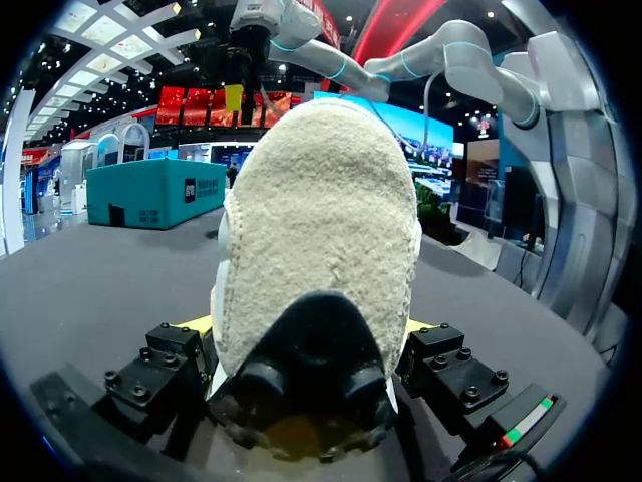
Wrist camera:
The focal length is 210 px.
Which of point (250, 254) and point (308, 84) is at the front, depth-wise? point (250, 254)
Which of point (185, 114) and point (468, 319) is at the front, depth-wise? point (468, 319)
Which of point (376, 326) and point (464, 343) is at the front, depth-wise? point (376, 326)
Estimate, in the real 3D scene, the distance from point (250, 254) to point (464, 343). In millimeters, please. 170
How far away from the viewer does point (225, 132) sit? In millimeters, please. 4870
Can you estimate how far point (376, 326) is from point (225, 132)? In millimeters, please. 6157
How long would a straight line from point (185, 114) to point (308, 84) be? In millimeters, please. 3517
